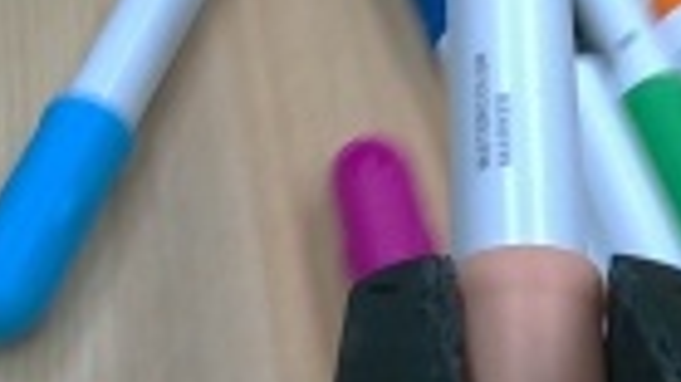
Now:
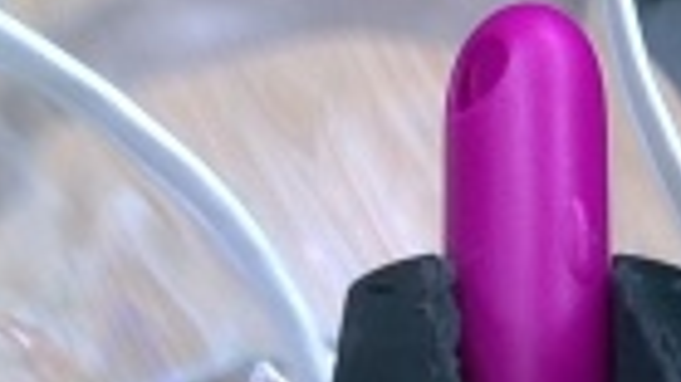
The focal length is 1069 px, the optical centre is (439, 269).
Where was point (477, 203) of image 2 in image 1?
moved
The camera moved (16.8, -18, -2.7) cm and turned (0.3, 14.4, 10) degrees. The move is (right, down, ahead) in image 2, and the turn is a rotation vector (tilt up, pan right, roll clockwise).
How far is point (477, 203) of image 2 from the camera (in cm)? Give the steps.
Match in image 1: it moved, so can't triangulate
Estimated depth ~ 10.9 cm
